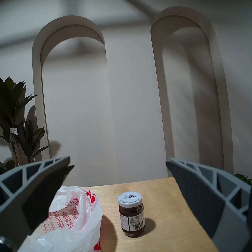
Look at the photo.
1. Check the length of the jar at <131, 214>. I need it in centimetres.
11cm
